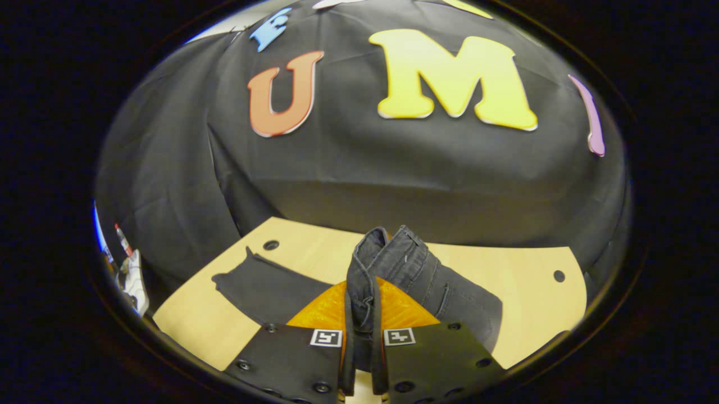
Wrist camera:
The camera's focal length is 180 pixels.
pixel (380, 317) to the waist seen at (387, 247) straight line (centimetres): 9.5
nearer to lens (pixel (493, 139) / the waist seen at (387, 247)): waist seen at (387, 247)
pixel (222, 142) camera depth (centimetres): 48.8
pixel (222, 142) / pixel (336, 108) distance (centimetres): 49.0
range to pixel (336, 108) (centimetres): 35.3
